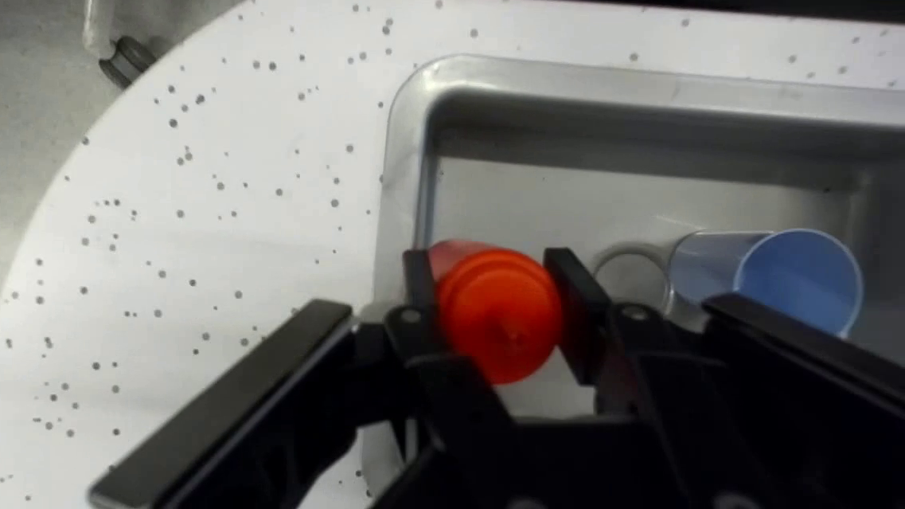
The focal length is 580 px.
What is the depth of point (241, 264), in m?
0.240
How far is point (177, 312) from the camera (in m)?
0.242
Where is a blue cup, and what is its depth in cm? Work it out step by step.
Position in the image: (789, 268)
Edge pixels: (675, 249), (863, 291)
Span in pixels = sqrt((863 - 675)^2 + (291 - 249)^2) = 193 px
True span ≈ 7.8 cm
Distance = focal length * true span / span in pixels = 580 * 7.8 / 193 = 23.4 cm
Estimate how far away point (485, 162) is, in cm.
29.3
